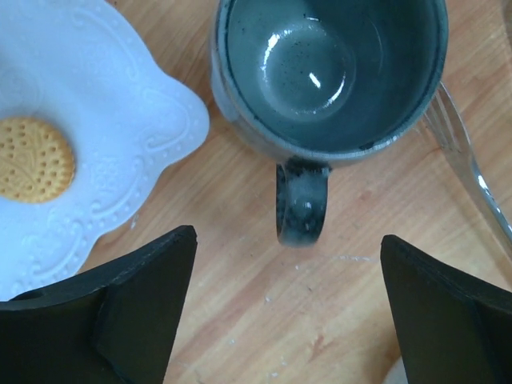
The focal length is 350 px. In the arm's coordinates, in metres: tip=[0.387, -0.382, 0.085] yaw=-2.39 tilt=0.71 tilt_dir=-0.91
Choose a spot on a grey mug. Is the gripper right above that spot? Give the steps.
Grey mug: at (329, 66)
Where the gripper would land: (287, 238)
Gap right in the image ≈ 0.025 m
Gap up in the image ≈ 0.083 m
Image right, in the arm's axes = (cos(yaw), sin(yaw)) = (cos(-2.39), sin(-2.39)) = (-0.731, -0.683)
Image up, in the arm's axes = (-sin(yaw), cos(yaw)) = (0.683, -0.731)
Move = gap right × image right + gap up × image up = 0.025 × (-0.731, -0.683) + 0.083 × (0.683, -0.731) = (0.038, -0.078) m
Target = tip + move = (0.387, -0.382) + (0.038, -0.078) = (0.425, -0.460) m
Distance to move = √(0.038² + (-0.078)²) = 0.087 m
Lined up (within 0.02 m)? 0.087 ≥ 0.02, so no
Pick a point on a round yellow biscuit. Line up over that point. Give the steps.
Round yellow biscuit: at (25, 164)
Where the gripper would land: (287, 238)
Gap right in the image ≈ -0.140 m
Gap up in the image ≈ 0.026 m
Image right, in the arm's axes = (cos(yaw), sin(yaw)) = (cos(-2.39), sin(-2.39)) = (-0.731, -0.683)
Image up, in the arm's axes = (-sin(yaw), cos(yaw)) = (0.683, -0.731)
Move = gap right × image right + gap up × image up = -0.140 × (-0.731, -0.683) + 0.026 × (0.683, -0.731) = (0.120, 0.077) m
Target = tip + move = (0.387, -0.382) + (0.120, 0.077) = (0.507, -0.305) m
Distance to move = √(0.120² + 0.077²) = 0.143 m
Lined up already (within 0.02 m)? 0.143 ≥ 0.02, so no
